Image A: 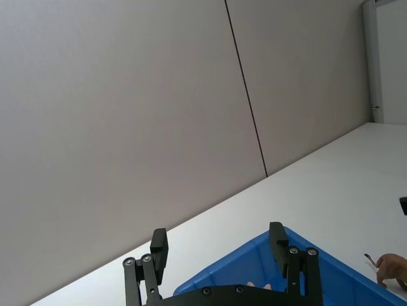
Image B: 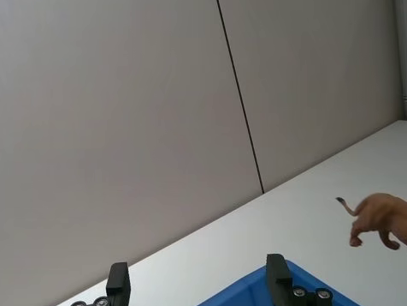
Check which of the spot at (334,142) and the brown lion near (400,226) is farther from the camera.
The spot at (334,142).
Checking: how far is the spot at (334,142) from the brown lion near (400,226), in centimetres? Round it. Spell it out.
Fifty-one centimetres.
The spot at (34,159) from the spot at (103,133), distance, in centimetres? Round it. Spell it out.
Ten centimetres.
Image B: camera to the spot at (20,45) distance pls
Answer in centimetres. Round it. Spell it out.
Forty-two centimetres.
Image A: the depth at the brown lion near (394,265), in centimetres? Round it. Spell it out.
Twenty-eight centimetres.
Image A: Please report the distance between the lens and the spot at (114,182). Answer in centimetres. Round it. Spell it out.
Forty-eight centimetres.
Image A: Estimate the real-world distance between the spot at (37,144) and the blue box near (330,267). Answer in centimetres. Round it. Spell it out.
Forty-seven centimetres.
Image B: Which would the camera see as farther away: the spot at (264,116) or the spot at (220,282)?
The spot at (264,116).
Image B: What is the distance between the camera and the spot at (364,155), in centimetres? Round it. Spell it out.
Sixty-nine centimetres.
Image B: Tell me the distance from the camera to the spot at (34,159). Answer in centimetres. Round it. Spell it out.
Forty-four centimetres.
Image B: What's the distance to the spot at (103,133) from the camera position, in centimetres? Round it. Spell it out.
Forty-nine centimetres.
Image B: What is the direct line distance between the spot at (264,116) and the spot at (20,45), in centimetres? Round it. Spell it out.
Forty-one centimetres.
